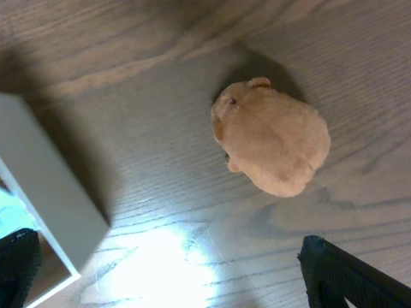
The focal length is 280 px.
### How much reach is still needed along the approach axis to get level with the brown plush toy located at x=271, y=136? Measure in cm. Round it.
14 cm

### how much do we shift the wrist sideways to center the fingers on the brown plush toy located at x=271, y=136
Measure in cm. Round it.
8 cm right

